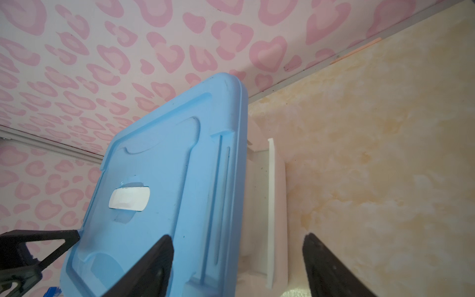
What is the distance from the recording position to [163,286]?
0.083 meters

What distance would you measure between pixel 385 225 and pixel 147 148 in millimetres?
304

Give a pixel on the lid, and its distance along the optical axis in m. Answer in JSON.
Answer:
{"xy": [180, 154], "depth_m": 0.167}

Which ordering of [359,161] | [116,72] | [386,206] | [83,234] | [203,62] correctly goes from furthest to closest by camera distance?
[116,72] → [203,62] → [83,234] → [359,161] → [386,206]

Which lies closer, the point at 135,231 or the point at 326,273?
the point at 326,273

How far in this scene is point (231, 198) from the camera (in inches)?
4.54

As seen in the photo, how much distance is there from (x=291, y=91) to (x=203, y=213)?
0.290m

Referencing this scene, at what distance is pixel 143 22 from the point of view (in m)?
0.290

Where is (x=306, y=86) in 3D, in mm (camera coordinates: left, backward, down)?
(-134, -315, -111)

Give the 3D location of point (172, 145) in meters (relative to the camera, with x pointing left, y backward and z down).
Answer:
(0.069, -0.182, -0.003)

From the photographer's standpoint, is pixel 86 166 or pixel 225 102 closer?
pixel 225 102

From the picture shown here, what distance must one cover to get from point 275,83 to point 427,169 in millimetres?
285

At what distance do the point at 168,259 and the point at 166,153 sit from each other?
0.382 feet

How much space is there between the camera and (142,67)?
367 millimetres

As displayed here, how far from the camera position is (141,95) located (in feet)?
1.464

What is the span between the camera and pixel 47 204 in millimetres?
665

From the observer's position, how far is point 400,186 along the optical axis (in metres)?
0.192

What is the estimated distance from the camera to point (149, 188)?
18.1cm
